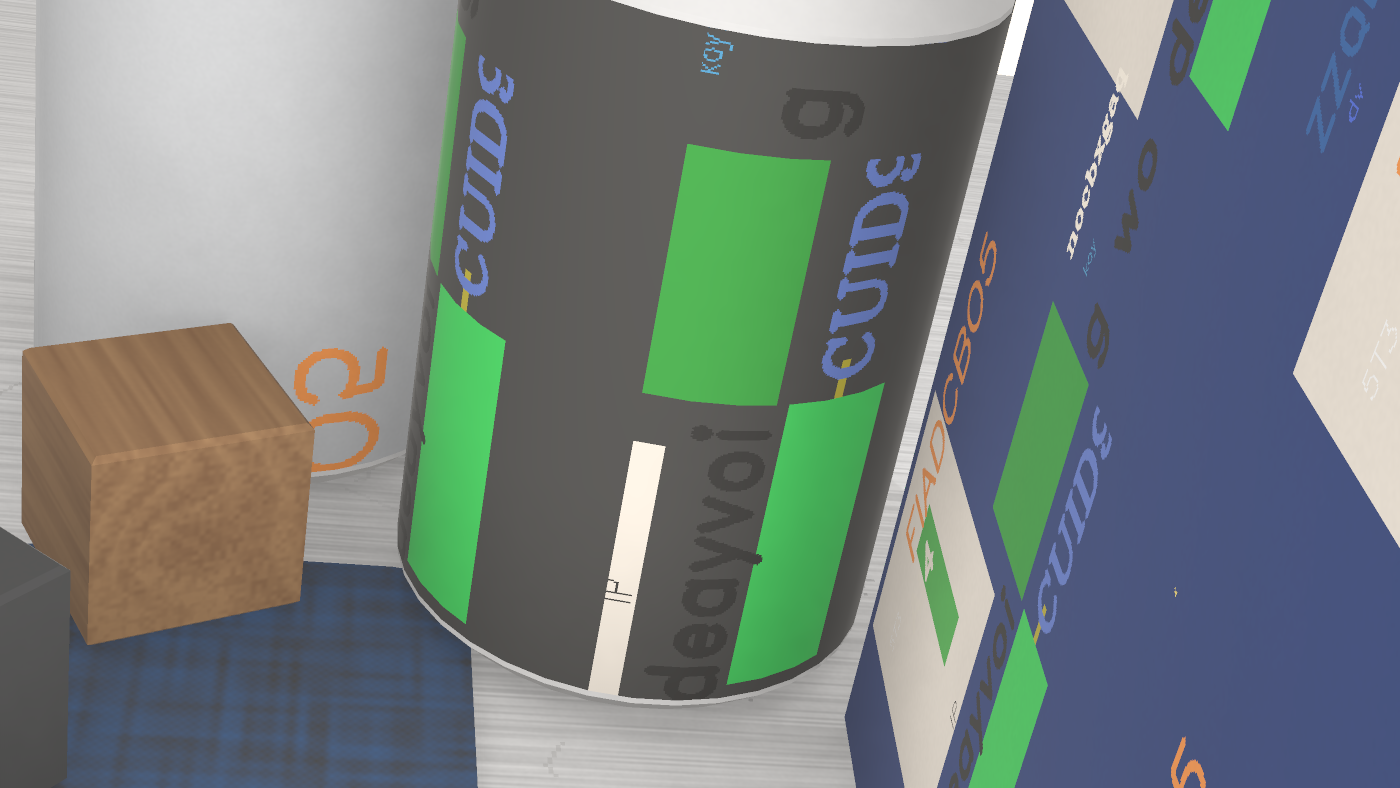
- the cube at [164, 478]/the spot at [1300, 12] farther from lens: the cube at [164, 478]
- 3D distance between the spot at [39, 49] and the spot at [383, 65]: 2.3in
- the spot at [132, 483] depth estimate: 10.6in
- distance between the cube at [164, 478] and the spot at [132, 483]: 0.2in
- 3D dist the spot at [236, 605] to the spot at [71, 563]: 1.0in
